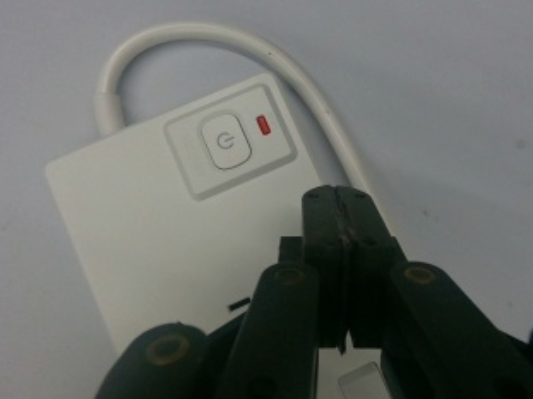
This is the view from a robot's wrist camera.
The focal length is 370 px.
Question: Depth estimate for the switch at [221, 131], please.
Answer: Approximately 12.4 cm.

Question: Set the gripper width for the switch at [221, 131]: how wide is it?
Answer: Approximately 1.2 cm.

